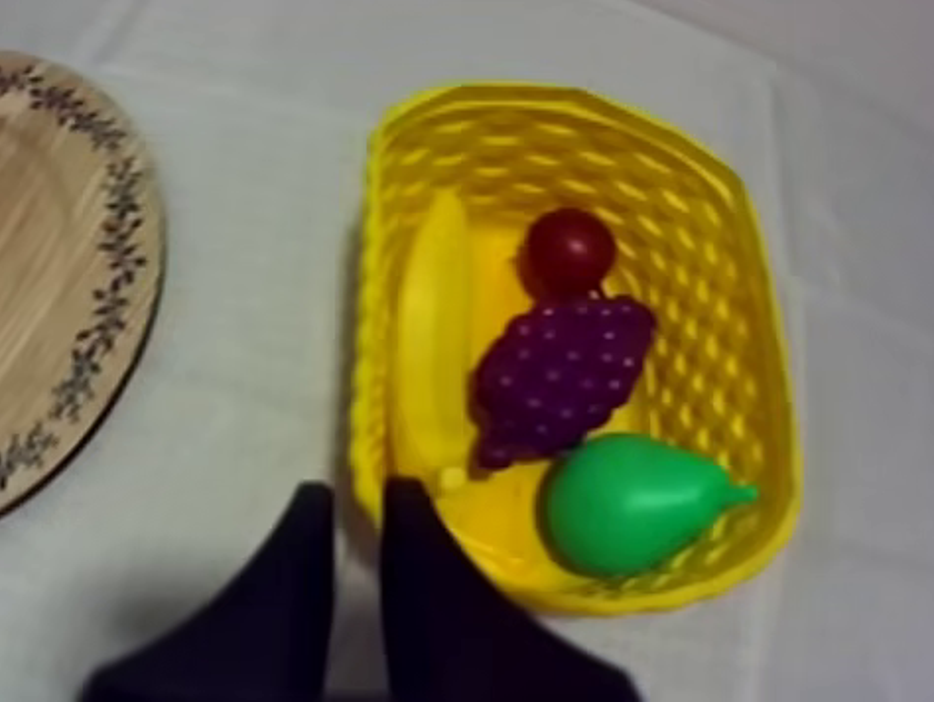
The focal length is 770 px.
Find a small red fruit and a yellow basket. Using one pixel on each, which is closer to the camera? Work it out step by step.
Small red fruit: pixel (570, 249), depth ≈ 36.6 cm
Yellow basket: pixel (574, 107), depth ≈ 33.2 cm
Depths: 33.2 < 36.6
Closer to the camera: yellow basket
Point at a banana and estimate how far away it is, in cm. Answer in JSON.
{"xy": [434, 336], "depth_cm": 32.6}
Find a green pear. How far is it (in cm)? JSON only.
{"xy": [625, 505], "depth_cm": 28.6}
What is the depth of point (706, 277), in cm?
35.1
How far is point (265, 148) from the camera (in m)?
0.413
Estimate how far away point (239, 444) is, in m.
0.343
